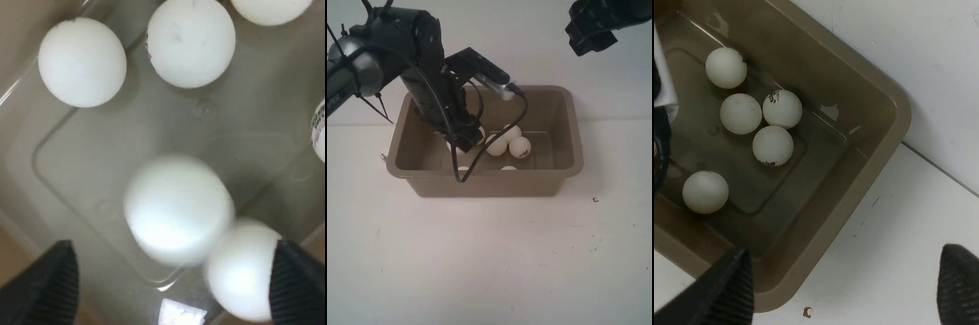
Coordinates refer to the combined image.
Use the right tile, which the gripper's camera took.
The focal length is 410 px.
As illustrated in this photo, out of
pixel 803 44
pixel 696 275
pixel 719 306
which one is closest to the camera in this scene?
pixel 719 306

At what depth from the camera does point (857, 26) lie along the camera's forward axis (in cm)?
35.3

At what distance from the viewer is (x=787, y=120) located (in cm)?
41.3

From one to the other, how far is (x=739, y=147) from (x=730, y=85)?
0.063m

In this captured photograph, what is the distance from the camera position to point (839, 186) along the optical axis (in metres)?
0.372

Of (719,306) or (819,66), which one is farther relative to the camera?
(819,66)

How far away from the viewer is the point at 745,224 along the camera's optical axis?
0.409m

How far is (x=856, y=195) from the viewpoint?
0.339m

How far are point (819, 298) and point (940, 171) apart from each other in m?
0.193

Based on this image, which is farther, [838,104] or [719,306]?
[838,104]

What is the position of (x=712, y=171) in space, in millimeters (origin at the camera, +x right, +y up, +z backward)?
(-105, -8, -417)

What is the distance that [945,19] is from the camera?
290 mm

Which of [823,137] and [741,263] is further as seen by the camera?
[823,137]

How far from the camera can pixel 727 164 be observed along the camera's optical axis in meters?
0.422

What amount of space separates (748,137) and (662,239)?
0.159m

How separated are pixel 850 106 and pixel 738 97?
0.368 ft

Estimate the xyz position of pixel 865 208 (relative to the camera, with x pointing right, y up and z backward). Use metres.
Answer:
(0.052, -0.049, -0.431)

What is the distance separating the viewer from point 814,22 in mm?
375

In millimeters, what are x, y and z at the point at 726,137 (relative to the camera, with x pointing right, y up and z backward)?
(-93, 25, -429)

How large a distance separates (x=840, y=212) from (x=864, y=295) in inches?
4.80

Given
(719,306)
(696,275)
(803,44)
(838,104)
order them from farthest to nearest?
(838,104)
(803,44)
(696,275)
(719,306)

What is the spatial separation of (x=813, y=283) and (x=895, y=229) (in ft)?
0.339

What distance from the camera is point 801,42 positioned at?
0.386m
